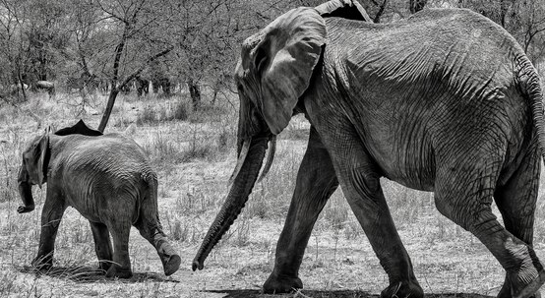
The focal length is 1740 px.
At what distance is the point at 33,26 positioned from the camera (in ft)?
167

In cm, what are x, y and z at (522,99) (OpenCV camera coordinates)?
(148, -29, 1031)

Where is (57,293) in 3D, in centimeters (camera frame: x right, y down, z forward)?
(-146, 98, 1181)

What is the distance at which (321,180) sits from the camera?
12906mm

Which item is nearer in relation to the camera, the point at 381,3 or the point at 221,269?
the point at 221,269

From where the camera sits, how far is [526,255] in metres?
10.2

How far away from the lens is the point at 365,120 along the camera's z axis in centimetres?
1136

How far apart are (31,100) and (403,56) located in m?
35.7

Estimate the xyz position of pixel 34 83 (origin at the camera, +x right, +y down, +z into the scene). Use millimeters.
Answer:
(-7686, -2132, 56355)

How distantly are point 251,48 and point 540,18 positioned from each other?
945 inches

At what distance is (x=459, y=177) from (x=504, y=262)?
0.58m

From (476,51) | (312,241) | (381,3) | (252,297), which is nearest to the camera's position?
(476,51)

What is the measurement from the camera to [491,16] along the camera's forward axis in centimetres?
3222

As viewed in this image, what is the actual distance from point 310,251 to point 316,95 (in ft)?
16.0

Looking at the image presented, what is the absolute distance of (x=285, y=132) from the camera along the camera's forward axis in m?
31.4

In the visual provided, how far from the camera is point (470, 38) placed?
34.7 ft

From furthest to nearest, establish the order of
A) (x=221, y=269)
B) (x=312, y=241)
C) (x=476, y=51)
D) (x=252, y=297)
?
1. (x=312, y=241)
2. (x=221, y=269)
3. (x=252, y=297)
4. (x=476, y=51)

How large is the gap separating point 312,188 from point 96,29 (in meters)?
20.6

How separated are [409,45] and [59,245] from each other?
6158 millimetres

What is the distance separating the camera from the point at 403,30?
11359 millimetres

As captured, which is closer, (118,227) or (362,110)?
(362,110)

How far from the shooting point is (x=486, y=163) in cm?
1011

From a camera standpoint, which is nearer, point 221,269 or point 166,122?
point 221,269
